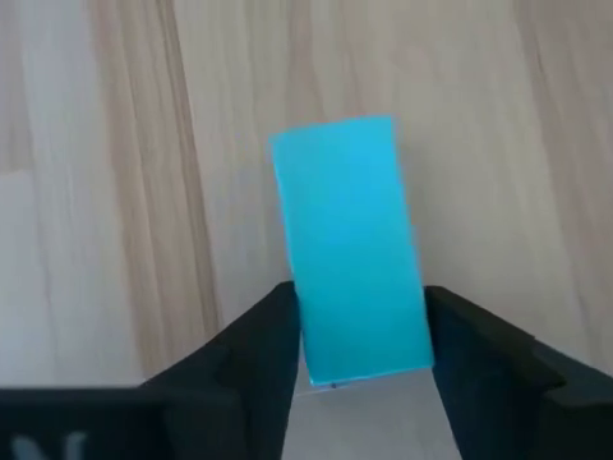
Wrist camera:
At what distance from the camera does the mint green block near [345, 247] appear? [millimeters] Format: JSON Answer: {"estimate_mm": 91}
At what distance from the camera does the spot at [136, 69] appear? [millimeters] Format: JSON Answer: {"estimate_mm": 116}
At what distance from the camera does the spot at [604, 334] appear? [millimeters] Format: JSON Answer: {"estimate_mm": 97}
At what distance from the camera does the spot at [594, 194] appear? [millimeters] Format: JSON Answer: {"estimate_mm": 99}
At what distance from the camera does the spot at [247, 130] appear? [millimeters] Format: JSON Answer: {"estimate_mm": 110}
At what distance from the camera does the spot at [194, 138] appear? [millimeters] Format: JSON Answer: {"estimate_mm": 112}
